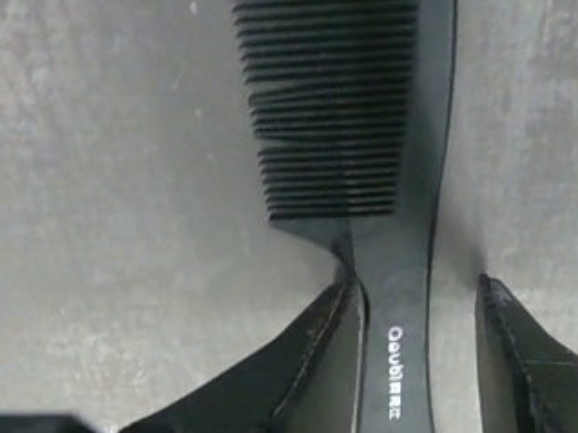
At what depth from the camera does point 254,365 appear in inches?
3.95

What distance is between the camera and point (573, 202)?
136 mm

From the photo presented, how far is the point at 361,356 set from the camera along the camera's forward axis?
16.1 cm

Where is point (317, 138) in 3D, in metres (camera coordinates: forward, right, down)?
(0.129, 0.006, -0.014)

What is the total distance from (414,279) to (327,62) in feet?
0.169

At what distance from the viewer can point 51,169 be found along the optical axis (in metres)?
0.135

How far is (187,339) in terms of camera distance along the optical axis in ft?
0.523

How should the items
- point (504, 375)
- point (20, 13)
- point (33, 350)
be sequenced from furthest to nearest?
point (33, 350), point (20, 13), point (504, 375)

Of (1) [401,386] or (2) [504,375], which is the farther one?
(1) [401,386]

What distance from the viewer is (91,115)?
0.422 feet

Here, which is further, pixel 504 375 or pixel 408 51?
pixel 408 51

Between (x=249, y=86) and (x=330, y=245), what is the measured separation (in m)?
0.037

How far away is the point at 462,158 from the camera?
13.1 centimetres

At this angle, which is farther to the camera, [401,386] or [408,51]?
[401,386]

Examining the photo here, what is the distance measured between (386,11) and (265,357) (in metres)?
0.058

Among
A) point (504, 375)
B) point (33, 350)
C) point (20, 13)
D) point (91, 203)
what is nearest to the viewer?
point (504, 375)

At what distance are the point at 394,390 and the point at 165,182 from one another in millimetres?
74

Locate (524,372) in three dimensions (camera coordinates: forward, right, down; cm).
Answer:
(9.0, 3.1, 2.1)

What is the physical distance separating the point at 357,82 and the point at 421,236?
36mm

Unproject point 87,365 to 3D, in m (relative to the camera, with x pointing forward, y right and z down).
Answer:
(0.164, -0.043, 0.032)

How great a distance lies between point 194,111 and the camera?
127 mm

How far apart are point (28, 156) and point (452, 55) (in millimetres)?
77

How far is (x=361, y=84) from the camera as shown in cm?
12.3
